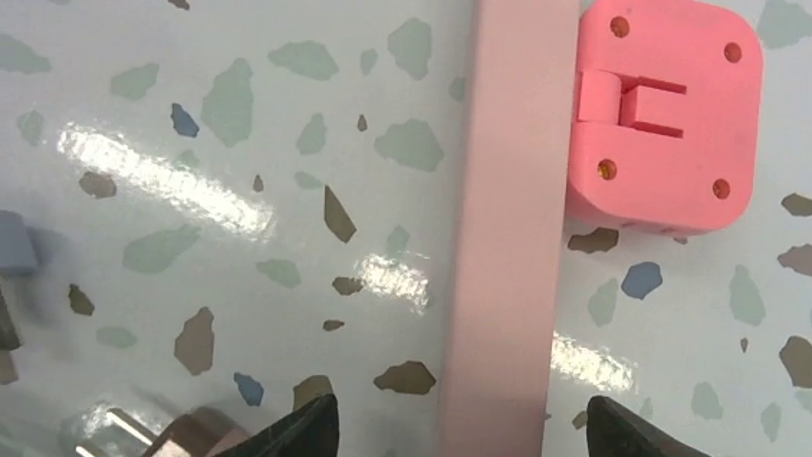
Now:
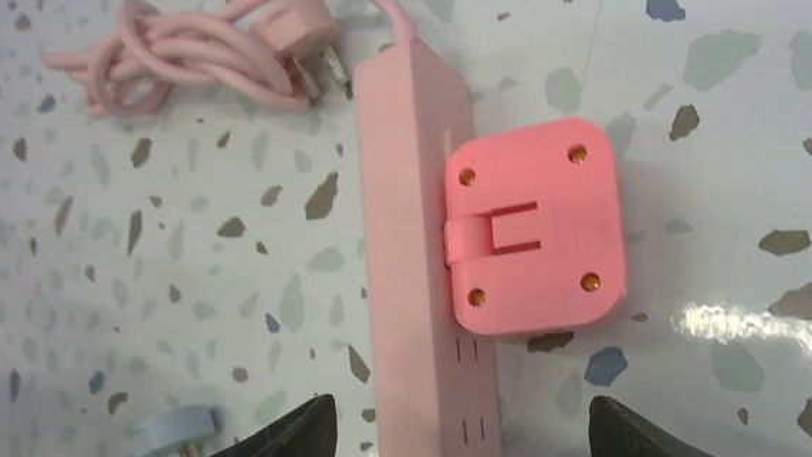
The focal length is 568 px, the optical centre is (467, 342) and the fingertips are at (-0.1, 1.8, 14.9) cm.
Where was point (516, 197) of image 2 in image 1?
[667, 73]
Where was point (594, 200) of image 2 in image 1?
[739, 108]
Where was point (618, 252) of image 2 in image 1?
[750, 168]
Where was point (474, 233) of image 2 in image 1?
[614, 95]
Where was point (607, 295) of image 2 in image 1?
[732, 207]
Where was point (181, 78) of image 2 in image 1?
out of view
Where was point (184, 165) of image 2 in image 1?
out of view
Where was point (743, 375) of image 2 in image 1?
[750, 310]
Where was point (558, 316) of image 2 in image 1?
[684, 215]
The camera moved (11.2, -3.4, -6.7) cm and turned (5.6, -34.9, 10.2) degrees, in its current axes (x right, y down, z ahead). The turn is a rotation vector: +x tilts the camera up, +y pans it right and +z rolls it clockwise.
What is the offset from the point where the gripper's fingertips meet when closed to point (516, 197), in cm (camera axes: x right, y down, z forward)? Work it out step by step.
Match in image 1: (667, 73)
Lens distortion: small
With the camera's turn undone = (667, 73) rotated by (-5.6, 34.9, -10.2) degrees = (1124, -66)
Parallax in x = 1124 - 516 = 608 px
Pixels from centre = 1124 - 467 = 657 px
Depth = (focal length · move right - pixels from centre · move ahead) / parallax = (568 · 11.2 - 657 · (-6.7)) / 608 = (6361.6 - (-4401.9)) / 608 = 10763.5 / 608 = 17.7 cm
Right of the camera = (x - centre x) · depth / focal length = (516 - 467) · 17.7 / 568 = 1.5 cm
Down from the camera = (y - centre y) · depth / focal length = (197 - 342) · 17.7 / 568 = -4.5 cm
Offset = (right, down, depth) - fingertips = (1.5, -4.5, 17.7) - (-0.1, 1.8, 14.9) = (1.6, -6.3, 2.8) cm
Between the fingers? no
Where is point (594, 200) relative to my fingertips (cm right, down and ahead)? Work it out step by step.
Match in image 1: (739, 108)
Lens distortion: small
With the camera's turn undone = (739, 108) rotated by (-5.6, 34.9, -10.2) degrees = (1314, -87)
Parallax in x = 1314 - 594 = 720 px
Pixels from centre = 1314 - 467 = 847 px
Depth = (focal length · move right - pixels from centre · move ahead) / parallax = (568 · 11.2 - 847 · (-6.7)) / 720 = (6361.6 - (-5674.9)) / 720 = 12036.5 / 720 = 16.7 cm
Right of the camera = (x - centre x) · depth / focal length = (594 - 467) · 16.7 / 568 = 3.7 cm
Down from the camera = (y - centre y) · depth / focal length = (200 - 342) · 16.7 / 568 = -4.2 cm
Offset = (right, down, depth) - fingertips = (3.7, -4.2, 16.7) - (-0.1, 1.8, 14.9) = (3.8, -6.0, 1.8) cm
Between the fingers? no
